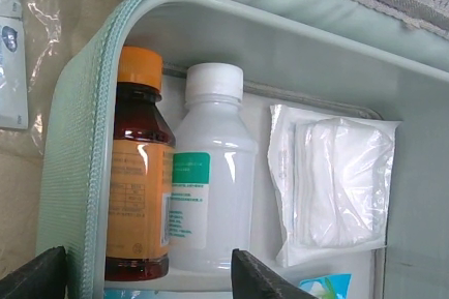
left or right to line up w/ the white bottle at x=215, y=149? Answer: right
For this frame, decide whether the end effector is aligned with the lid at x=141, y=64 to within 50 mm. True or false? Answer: true
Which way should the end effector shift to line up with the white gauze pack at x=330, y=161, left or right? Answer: right
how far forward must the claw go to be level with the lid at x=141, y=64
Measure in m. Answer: 0.075 m
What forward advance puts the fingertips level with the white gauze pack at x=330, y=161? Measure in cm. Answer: 10.1 cm
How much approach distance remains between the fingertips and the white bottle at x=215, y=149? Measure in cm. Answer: 5.6 cm
